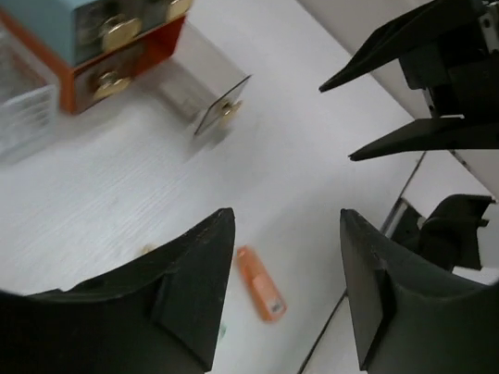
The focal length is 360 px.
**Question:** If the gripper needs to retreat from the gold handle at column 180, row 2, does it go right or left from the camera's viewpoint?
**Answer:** Right

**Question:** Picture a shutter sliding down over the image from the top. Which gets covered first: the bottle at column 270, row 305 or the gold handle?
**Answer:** The gold handle

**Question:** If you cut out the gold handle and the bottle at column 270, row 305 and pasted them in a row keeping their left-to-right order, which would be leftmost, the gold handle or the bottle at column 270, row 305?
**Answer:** The gold handle

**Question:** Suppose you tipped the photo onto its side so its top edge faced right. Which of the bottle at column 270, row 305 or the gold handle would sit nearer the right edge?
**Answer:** The gold handle

